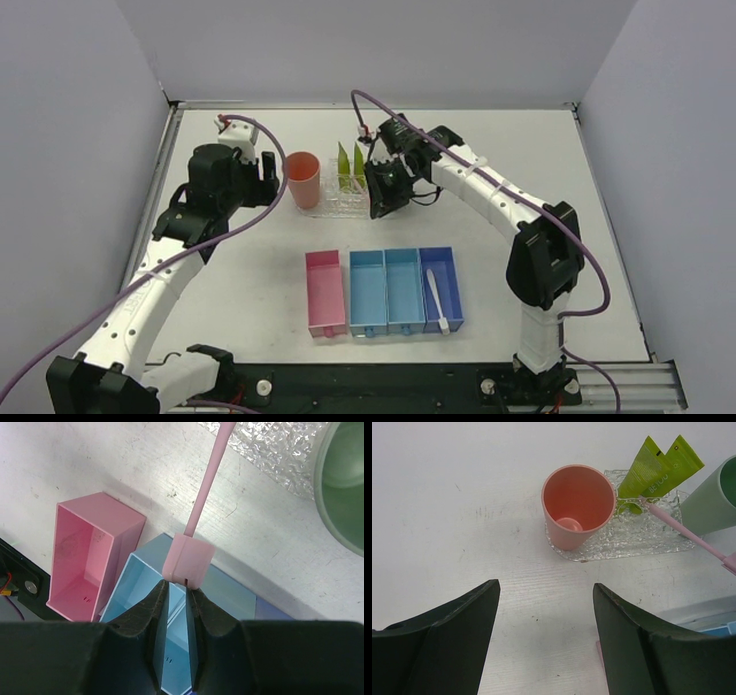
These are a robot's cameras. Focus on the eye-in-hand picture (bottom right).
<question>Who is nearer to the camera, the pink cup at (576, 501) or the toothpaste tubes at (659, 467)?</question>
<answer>the toothpaste tubes</answer>
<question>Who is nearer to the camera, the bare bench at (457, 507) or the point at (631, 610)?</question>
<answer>the point at (631, 610)</answer>
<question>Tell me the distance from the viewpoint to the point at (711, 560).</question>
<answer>39.3 centimeters</answer>
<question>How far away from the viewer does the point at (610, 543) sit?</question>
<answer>38.7 centimeters</answer>
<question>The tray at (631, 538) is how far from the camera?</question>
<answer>39.1 centimeters</answer>
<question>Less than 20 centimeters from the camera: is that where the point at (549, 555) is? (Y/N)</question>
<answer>N</answer>
